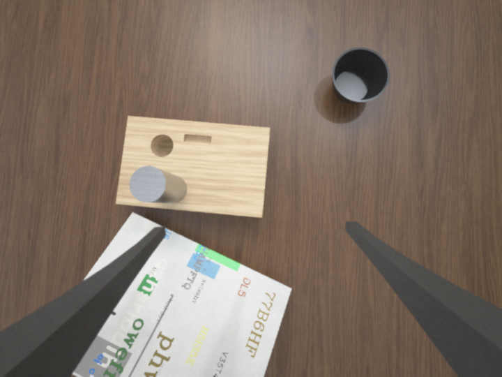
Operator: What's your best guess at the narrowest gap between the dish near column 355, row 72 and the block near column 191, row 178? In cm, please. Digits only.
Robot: 7.6
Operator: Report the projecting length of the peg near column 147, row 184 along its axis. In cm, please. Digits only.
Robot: 5.1
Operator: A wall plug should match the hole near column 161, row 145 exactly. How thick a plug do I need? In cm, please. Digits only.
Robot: 2.3
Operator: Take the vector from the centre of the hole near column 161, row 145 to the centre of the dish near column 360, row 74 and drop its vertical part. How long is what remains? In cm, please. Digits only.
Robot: 20.9
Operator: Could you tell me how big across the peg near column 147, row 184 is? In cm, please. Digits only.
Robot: 2.7
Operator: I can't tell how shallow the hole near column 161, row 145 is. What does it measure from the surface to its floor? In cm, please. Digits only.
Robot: 2.1
